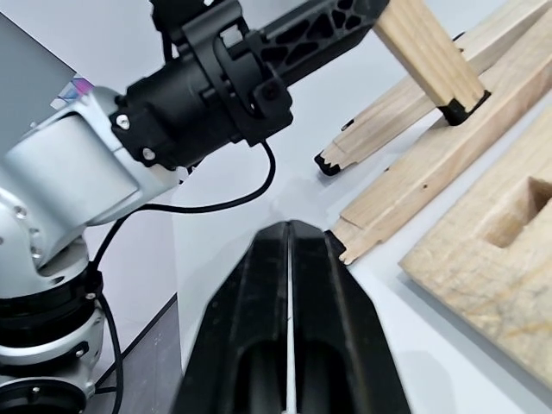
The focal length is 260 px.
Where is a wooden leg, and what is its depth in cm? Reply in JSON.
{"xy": [520, 78], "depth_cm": 15.4}
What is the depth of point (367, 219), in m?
0.177
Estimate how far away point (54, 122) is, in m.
0.119
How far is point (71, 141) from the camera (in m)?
0.121
